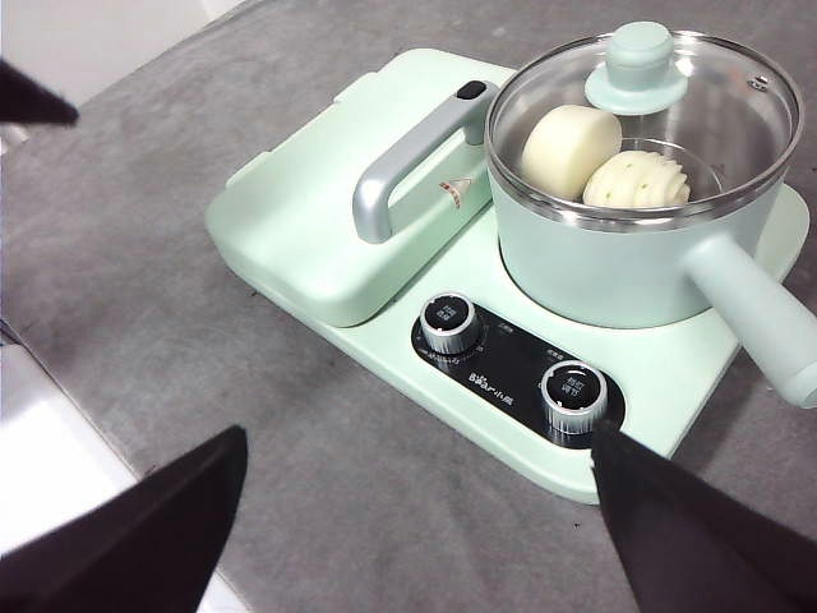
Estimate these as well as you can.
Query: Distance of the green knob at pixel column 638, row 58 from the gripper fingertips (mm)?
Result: About 230 millimetres.
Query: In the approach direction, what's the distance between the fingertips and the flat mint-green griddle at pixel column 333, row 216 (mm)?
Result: About 278 millimetres.
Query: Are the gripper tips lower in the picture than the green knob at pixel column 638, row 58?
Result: Yes.
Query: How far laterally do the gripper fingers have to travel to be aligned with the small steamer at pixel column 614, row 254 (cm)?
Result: Right by 9.5 centimetres.
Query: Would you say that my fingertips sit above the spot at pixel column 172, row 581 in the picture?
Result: Yes.
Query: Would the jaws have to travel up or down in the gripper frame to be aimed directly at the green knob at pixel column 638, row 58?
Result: Up.
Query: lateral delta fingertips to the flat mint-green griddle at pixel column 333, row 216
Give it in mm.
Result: Left by 58 millimetres.
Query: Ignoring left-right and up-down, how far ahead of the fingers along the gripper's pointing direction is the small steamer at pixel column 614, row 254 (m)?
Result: About 0.168 metres.
